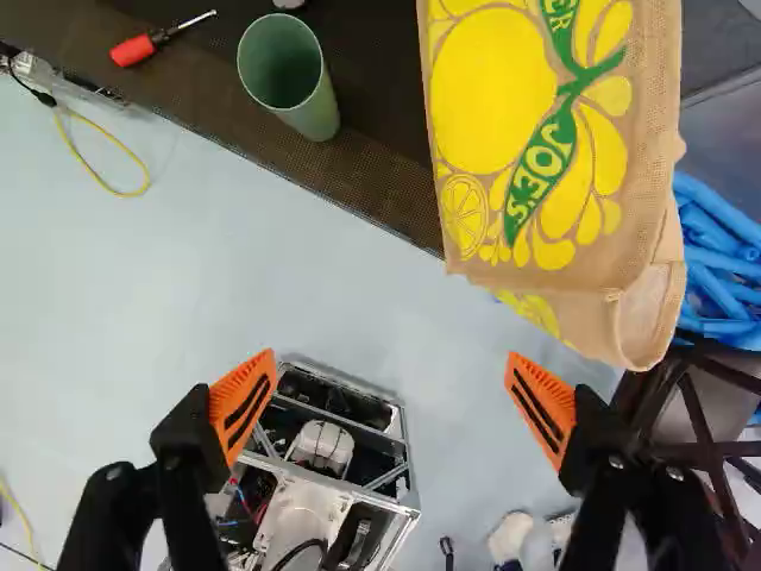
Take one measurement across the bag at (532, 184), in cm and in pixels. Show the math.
Real size ~ 27.1 cm
Opposite edges: (437, 185), (670, 183)
Size in the image = sqrt((670 - 437)**2 + (185 - 183)**2) = 233 px
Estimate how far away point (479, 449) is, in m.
1.344
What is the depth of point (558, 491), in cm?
142.4
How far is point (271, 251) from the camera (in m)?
1.103
